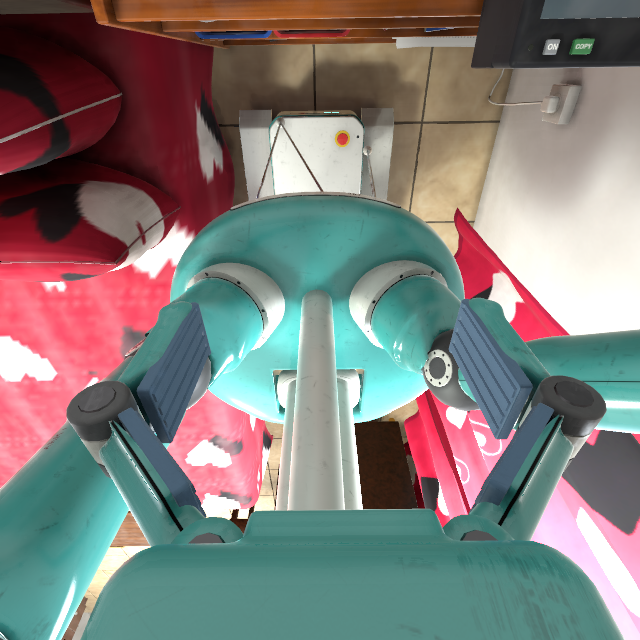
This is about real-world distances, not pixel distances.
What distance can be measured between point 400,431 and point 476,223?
128.6cm

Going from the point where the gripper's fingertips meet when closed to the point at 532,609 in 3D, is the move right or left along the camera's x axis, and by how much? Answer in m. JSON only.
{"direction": "right", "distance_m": 0.023}

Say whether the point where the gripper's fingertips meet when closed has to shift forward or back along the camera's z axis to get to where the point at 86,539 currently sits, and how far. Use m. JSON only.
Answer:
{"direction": "forward", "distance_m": 0.097}

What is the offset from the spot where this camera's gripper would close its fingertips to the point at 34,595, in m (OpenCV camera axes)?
(-0.168, 0.156, 0.064)

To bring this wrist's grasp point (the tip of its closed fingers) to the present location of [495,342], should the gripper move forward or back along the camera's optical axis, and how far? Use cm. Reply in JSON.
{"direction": "back", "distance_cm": 2.8}

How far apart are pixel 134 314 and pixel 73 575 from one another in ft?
3.334

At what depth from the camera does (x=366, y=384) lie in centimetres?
71.4

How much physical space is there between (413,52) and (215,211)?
83.0 centimetres

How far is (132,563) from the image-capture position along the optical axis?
0.050 m

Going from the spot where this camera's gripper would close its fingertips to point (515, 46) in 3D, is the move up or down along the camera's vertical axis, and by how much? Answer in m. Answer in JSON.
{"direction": "up", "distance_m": 0.320}

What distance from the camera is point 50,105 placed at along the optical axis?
0.574 meters

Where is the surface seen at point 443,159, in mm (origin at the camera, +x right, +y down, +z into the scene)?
(471, -612, 1333)

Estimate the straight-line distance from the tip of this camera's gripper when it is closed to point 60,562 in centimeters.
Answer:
23.3

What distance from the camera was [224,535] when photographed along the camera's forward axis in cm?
6.3

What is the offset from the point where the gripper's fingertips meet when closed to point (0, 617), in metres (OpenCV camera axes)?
(-0.177, 0.159, 0.053)

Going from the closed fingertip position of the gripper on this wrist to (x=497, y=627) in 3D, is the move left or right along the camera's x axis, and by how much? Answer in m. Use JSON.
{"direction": "right", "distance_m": 0.018}

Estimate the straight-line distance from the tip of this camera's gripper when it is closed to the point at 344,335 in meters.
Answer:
0.505

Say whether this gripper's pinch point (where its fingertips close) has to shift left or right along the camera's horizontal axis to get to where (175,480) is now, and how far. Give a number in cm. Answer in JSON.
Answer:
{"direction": "left", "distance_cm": 3.4}

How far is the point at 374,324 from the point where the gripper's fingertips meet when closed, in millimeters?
413

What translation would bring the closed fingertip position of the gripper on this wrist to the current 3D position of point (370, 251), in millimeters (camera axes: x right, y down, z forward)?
(75, -108, 407)
